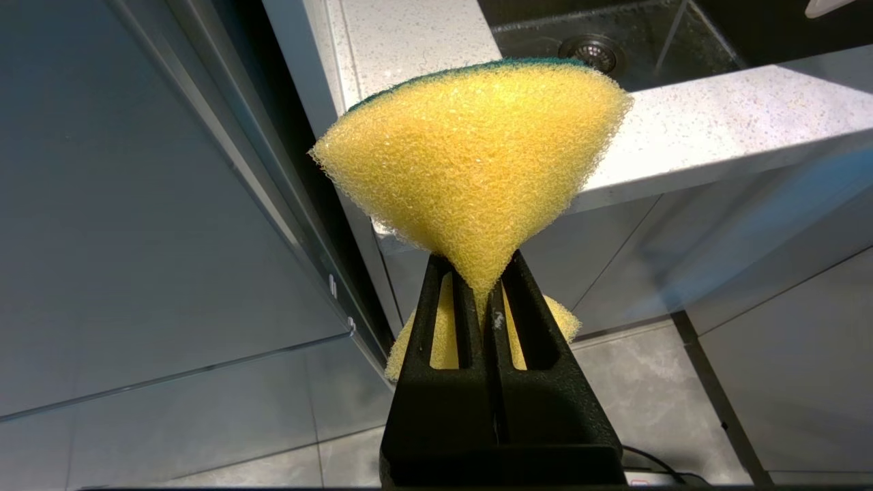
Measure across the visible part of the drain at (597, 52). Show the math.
Real size ≈ 11.3 cm
Edge pixels: (565, 40), (623, 62)
Apparent size = sqrt((623 - 565)^2 + (62 - 40)^2) = 62 px
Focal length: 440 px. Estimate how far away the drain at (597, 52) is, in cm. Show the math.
Distance = focal length * real size / apparent size = 440 * 11.3 / 62 = 80.2 cm
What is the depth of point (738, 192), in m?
0.496
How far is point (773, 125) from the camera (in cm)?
41.8
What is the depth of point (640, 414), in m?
1.042
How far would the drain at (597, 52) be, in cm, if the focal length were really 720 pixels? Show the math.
Distance = focal length * real size / apparent size = 720 * 11.3 / 62 = 131.2 cm
